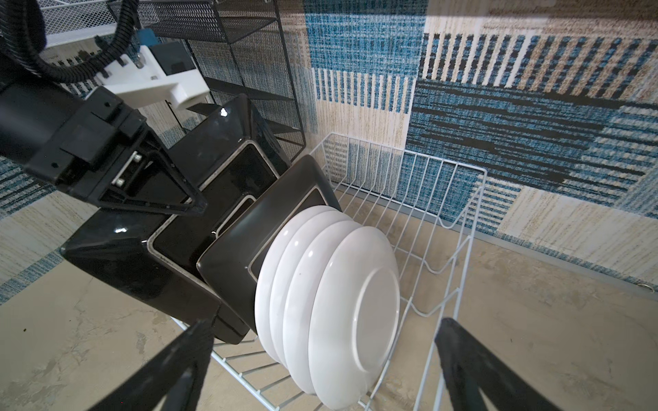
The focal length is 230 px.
Which of the spot at (110, 183) and the spot at (157, 295) is the camera farther from? Answer in JSON.
Answer:
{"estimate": "spot at (157, 295)"}
is the spot at (169, 200) behind the spot at (289, 259) depth-wise
Answer in JSON.
Answer:
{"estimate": false}
what is distance of the spot at (335, 239) to the camera
I need it in metres. Answer in JSON.
Answer:
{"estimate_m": 0.264}
Is the spot at (86, 313) less than 1 meter out from the lens? Answer in JSON.
Answer:
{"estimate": true}
What is the depth value of the spot at (366, 101), in metres? Answer in JSON.
Answer:
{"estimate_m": 0.462}
